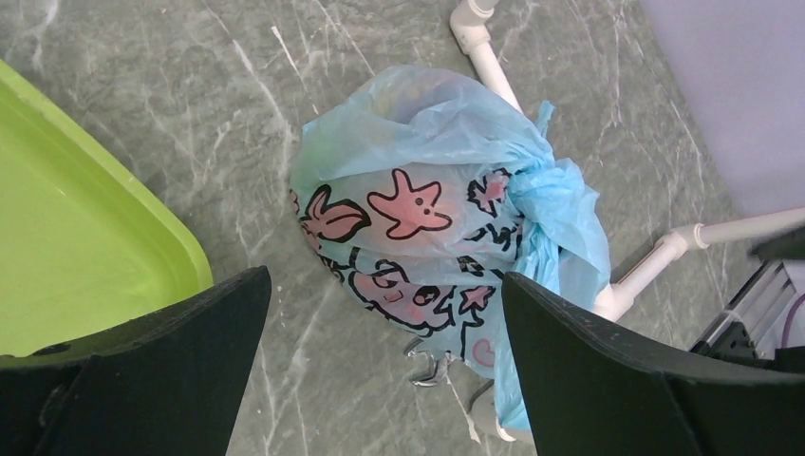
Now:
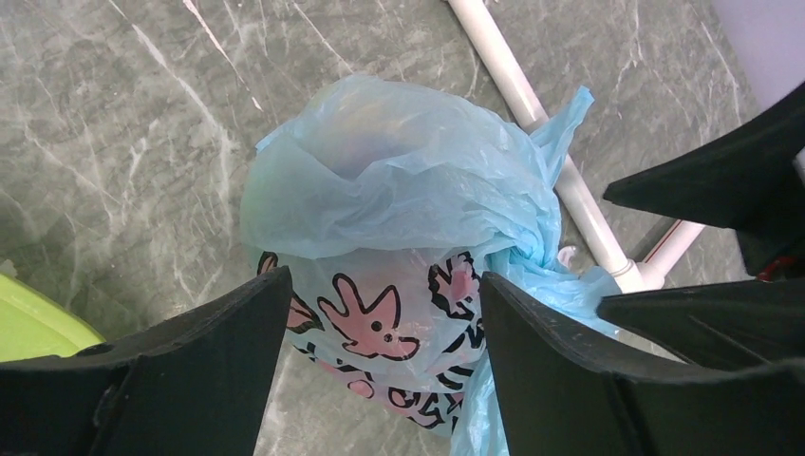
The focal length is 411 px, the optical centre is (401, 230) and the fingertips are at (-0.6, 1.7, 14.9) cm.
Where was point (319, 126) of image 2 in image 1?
[372, 98]
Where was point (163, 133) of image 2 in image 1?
[243, 120]
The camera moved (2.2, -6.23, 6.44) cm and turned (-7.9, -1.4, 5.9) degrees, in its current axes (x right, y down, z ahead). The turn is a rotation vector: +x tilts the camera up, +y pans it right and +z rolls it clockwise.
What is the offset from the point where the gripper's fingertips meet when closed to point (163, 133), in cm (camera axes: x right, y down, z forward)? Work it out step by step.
Match in image 1: (243, 120)
Lens distortion: small
Corrected for the turn = (243, 120) rotated by (7.9, 1.4, -5.9) degrees = (234, 75)
Shift in x = 234 − 163 = 71 px
Pixels from centre = 234 − 401 = -167 px
Depth = (focal length × move right − pixels from centre × move ahead) / shift = (411 × 2.2 − (-167) × 6.44) / 71 = (904.2 − (-1075.48)) / 71 = 1979.68 / 71 = 27.9 cm
Right of the camera ≈ -16.3 cm
Down from the camera ≈ -6.7 cm
Offset = (right, down, depth) − fingertips = (-16.3, -6.7, 27.9) − (-0.6, 1.7, 14.9) = (-15.7, -8.4, 13.0) cm
If I closed now, would that point be between the fingertips? no
